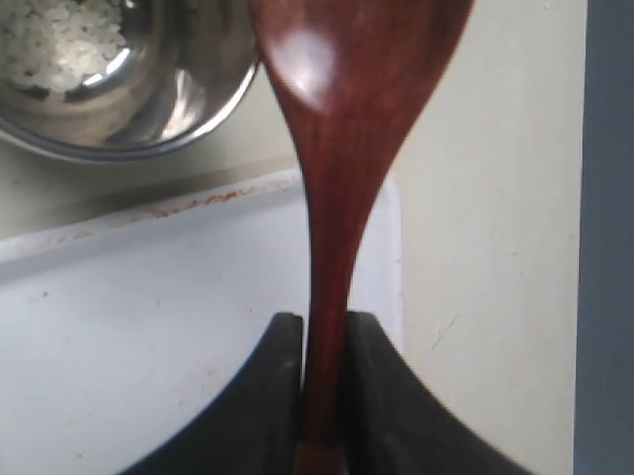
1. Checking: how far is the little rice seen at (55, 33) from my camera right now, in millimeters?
159
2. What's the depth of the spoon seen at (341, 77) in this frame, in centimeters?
8.4
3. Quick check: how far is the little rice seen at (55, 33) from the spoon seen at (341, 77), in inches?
4.5
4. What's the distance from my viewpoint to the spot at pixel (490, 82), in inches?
11.0
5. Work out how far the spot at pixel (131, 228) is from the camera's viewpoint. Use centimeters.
18.8
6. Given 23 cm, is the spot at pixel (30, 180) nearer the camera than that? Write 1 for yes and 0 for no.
1
